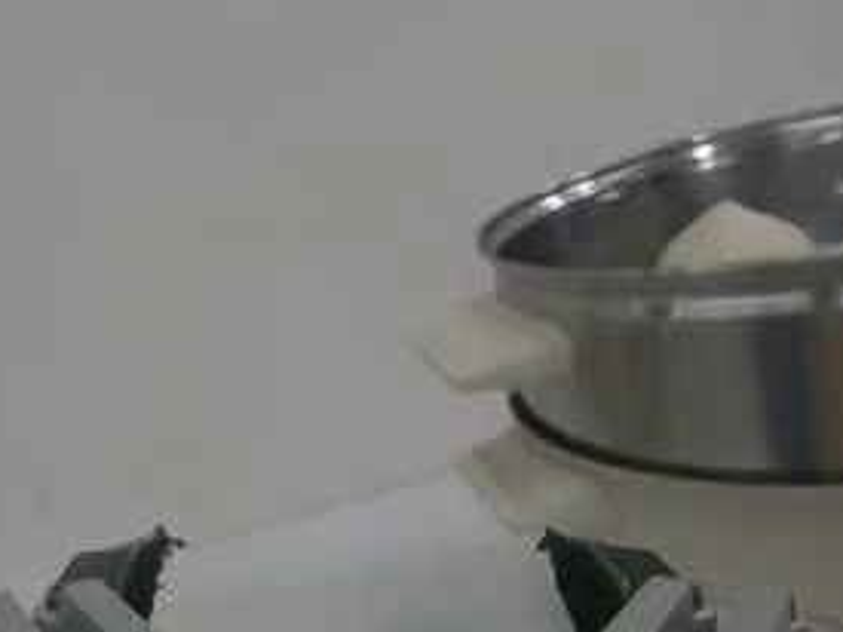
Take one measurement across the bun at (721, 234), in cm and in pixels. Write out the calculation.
True span ≈ 5.5 cm
Opposite edges: (669, 242), (793, 225)
Span in the image = sqrt((793 - 669)^2 + (242 - 225)^2) = 125 px
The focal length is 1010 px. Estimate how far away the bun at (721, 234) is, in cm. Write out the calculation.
Depth = focal length * true span / span in the image = 1010 * 5.5 / 125 = 44.4 cm
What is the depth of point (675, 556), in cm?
32.9
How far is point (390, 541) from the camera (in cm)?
68.2
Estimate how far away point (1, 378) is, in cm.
70.8
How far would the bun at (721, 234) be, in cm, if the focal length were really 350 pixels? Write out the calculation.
Depth = focal length * true span / span in the image = 350 * 5.5 / 125 = 15.4 cm
